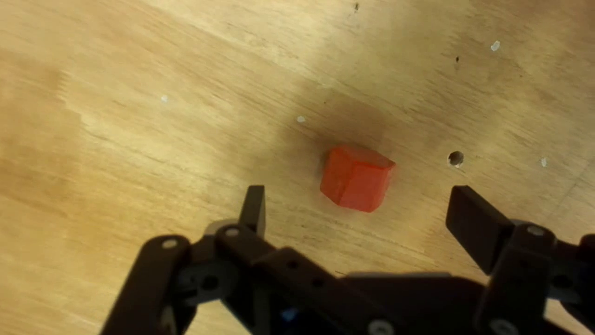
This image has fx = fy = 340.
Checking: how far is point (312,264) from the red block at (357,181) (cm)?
~10.0 cm

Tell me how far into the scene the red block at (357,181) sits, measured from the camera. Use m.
0.185 m from the camera.

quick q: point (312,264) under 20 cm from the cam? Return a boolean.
true

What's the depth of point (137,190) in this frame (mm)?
Looks like 227 mm.

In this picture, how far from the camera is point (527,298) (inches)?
It's roughly 3.1 in from the lens.

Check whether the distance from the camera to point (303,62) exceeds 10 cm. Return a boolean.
true

